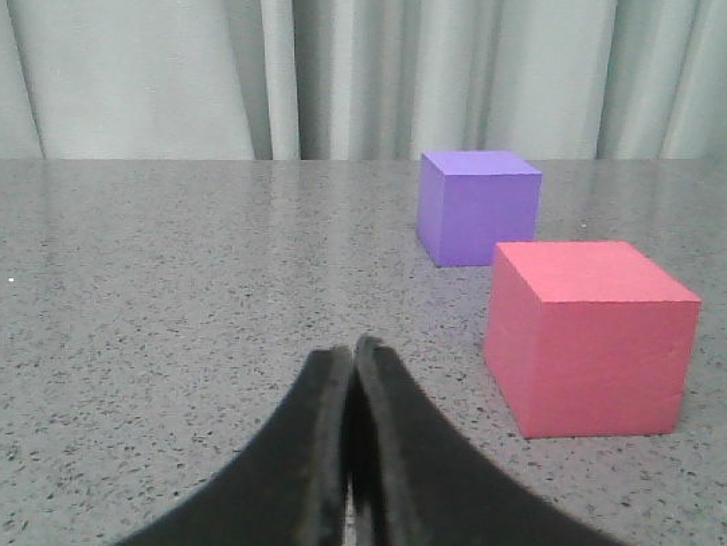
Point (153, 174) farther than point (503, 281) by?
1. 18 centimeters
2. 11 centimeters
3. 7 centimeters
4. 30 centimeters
4
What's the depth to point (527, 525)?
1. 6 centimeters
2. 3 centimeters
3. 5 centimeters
1
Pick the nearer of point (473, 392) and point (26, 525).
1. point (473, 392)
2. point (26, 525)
2
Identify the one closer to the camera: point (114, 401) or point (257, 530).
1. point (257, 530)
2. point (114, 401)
1
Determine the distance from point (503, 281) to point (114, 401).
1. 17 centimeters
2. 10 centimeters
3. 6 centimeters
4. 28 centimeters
1
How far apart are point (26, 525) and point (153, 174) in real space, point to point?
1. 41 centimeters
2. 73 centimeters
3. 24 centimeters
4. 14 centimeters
1
